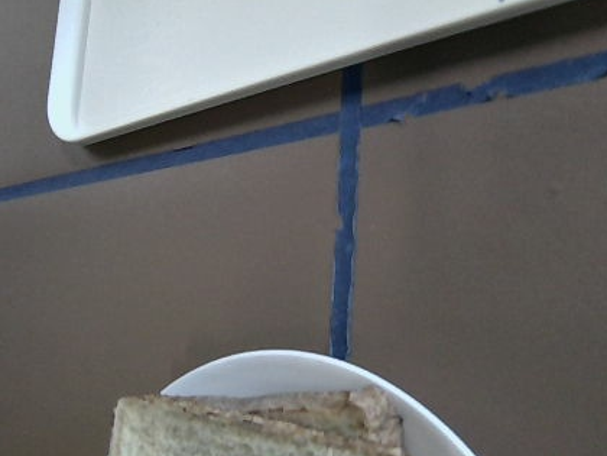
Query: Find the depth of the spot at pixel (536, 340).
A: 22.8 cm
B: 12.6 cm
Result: A
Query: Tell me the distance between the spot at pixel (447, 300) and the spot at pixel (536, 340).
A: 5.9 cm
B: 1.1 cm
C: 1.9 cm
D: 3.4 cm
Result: D
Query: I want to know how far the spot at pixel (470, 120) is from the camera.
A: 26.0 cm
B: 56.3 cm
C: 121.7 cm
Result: A
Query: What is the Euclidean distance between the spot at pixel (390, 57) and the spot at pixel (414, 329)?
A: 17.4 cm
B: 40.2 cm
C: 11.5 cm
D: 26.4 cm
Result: C
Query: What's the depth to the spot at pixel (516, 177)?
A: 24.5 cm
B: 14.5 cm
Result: A
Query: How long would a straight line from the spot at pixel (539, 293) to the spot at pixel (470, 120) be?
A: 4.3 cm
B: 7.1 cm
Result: B
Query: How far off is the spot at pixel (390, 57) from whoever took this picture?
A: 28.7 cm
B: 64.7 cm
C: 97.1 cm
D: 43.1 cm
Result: A
